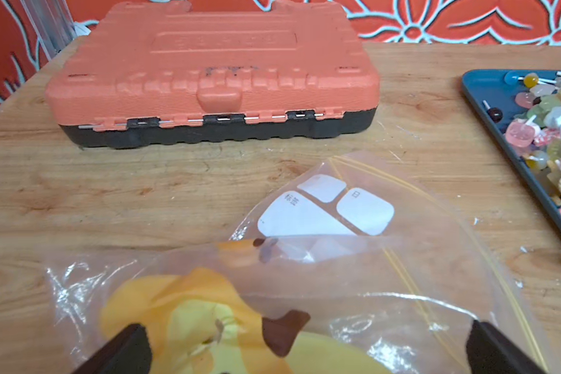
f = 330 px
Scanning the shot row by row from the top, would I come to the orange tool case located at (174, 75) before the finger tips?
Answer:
yes
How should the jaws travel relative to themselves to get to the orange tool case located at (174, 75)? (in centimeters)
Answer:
left by 10.3 centimetres / up by 2.2 centimetres / forward by 19.5 centimetres
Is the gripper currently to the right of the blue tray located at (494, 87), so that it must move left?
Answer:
no
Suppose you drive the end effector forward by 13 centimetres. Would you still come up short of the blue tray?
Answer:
yes
